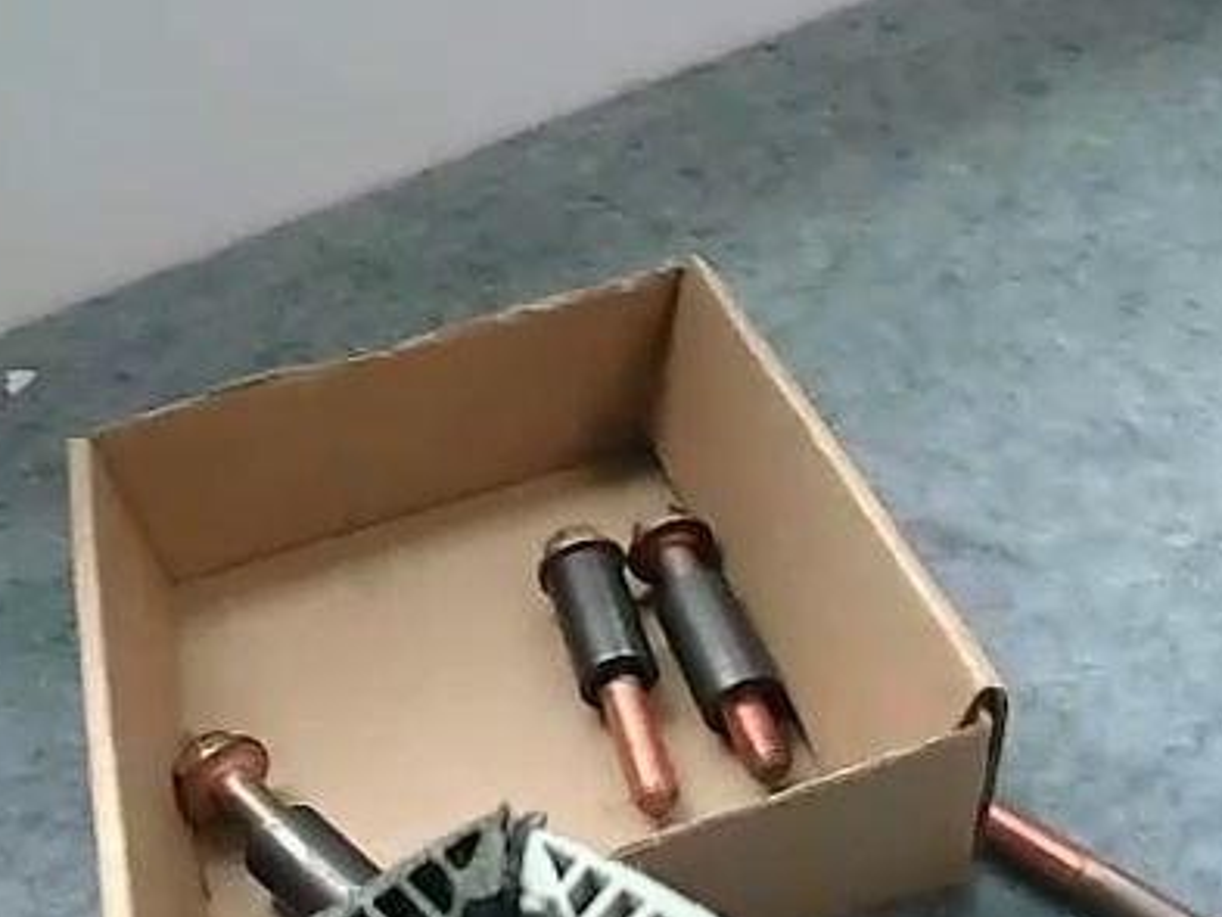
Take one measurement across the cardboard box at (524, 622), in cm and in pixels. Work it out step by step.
Real size: about 15.8 cm
Opposite edges: (84, 676), (923, 575)
Size in the image = sqrt((923 - 84)^2 + (676 - 575)^2) = 845 px
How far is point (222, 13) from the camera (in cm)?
42.6
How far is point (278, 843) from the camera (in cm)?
27.6
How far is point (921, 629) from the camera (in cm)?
25.1
